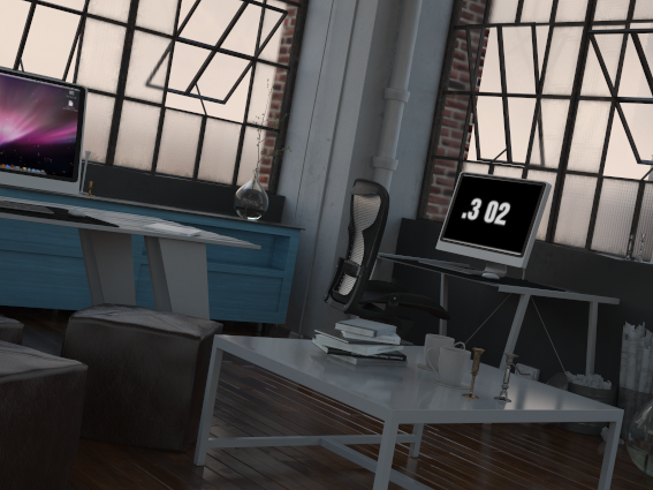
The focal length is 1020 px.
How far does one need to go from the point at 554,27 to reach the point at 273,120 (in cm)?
214

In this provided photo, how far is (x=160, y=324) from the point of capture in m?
3.64

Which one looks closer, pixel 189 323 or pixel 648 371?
pixel 189 323

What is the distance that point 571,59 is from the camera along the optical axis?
242 inches

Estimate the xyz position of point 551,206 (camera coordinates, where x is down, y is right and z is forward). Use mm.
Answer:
(-231, 1360, 6100)

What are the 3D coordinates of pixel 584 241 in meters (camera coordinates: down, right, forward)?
(-0.02, 1.52, 5.90)

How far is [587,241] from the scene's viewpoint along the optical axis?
586cm

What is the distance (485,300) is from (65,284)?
247 cm

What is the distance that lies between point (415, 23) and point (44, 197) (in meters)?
2.62

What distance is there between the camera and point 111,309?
3.78m

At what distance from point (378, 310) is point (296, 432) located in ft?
3.84

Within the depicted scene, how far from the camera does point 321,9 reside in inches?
283

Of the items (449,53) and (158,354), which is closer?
(158,354)

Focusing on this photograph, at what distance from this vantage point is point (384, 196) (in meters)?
4.97

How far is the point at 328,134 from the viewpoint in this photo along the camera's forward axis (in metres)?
6.97

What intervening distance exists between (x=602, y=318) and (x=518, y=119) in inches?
62.9

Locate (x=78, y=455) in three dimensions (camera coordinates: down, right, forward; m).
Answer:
(0.69, -0.80, 3.41)

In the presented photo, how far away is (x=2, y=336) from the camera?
3.36 meters

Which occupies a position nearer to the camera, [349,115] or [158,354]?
[158,354]

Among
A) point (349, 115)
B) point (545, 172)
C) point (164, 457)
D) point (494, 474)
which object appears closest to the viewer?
point (164, 457)

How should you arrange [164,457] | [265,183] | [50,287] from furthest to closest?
[265,183], [50,287], [164,457]

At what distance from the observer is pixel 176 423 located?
3591 mm

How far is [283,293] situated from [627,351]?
2400mm
